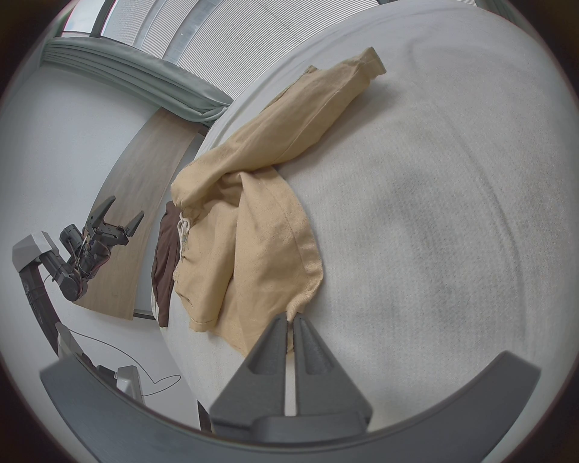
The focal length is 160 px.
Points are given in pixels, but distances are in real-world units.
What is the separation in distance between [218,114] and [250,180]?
1264 millimetres

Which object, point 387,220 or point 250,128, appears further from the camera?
point 250,128

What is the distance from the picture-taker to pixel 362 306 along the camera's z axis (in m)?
0.08

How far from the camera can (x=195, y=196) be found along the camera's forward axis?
232 millimetres

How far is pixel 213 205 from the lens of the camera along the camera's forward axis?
227 mm

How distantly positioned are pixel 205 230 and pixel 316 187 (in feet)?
0.71

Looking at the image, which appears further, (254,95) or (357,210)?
(254,95)

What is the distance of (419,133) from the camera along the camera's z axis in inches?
3.00

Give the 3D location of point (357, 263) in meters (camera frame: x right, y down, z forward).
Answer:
(0.040, 0.019, 0.087)

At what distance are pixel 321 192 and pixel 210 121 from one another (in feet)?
4.49

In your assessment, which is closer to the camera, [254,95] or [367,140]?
[367,140]

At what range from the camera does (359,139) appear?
4.32 inches

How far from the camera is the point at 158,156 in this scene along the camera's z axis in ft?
2.57

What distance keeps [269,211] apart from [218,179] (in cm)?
11.8

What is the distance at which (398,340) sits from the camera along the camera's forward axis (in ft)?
0.19

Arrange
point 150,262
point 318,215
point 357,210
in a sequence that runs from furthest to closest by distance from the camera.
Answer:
point 150,262, point 318,215, point 357,210

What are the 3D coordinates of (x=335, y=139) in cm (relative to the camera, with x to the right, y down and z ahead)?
(4.2, -8.4, 12.7)

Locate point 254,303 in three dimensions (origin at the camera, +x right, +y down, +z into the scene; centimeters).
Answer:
(-2.3, 4.6, 9.3)

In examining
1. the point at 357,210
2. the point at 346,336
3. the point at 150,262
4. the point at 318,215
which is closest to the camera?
the point at 346,336

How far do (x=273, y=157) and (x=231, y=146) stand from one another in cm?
13.2

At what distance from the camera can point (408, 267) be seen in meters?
0.07

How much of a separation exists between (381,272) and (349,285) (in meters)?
0.02

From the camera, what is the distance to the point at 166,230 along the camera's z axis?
43.5cm
